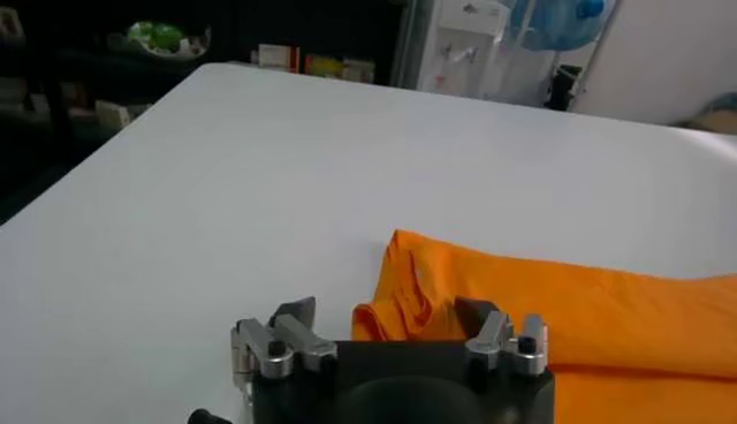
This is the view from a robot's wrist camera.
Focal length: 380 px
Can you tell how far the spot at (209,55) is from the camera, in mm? 1702 mm.
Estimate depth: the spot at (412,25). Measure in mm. 1563 mm.
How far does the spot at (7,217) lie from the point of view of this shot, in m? 1.370 m.
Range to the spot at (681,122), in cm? 212.0 cm.
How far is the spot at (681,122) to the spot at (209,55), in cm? 253.3 cm.
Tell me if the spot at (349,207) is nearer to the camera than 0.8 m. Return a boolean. True
